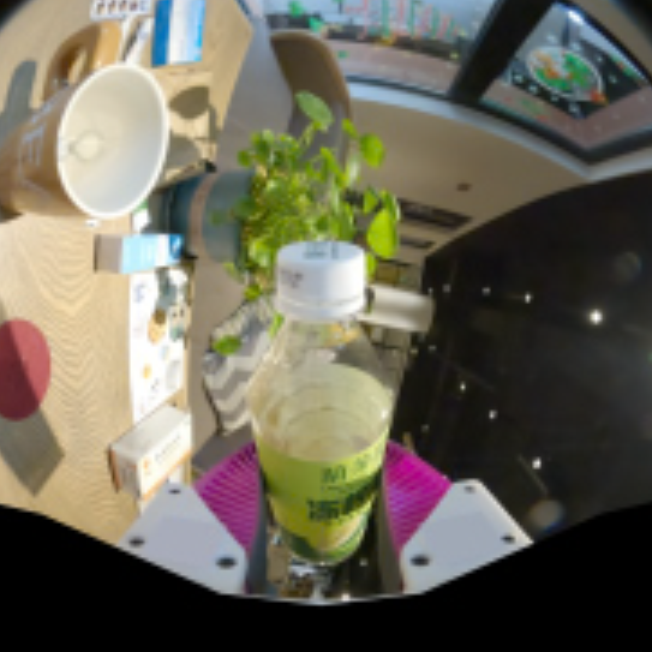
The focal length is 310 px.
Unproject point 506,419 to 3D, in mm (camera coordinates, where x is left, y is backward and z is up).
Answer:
(-2060, -3059, -1081)

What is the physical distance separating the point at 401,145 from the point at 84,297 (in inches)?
84.72

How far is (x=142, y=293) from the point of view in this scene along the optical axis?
35.2cm

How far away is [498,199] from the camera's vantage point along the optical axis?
91.20 inches

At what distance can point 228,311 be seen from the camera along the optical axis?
124.2 centimetres

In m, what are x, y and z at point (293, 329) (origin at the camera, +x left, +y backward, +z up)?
(0.010, -0.093, -0.001)

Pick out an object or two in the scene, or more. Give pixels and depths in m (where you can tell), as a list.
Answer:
- bench (27, 261)
- capped bottle (318, 412): 0.092 m
- cup (84, 145): 0.137 m

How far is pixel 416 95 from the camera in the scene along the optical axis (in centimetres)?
128.6

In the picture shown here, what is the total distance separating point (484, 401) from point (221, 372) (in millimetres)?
3563

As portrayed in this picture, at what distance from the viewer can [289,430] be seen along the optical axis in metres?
0.093

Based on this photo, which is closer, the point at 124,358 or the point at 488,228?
the point at 124,358

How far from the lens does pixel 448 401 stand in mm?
4678

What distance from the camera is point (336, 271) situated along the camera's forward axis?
8.3 cm

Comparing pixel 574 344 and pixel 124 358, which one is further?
pixel 574 344

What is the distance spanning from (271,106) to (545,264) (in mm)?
2790

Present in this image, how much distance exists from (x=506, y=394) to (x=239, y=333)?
3.183m

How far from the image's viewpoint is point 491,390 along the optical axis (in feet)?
11.368
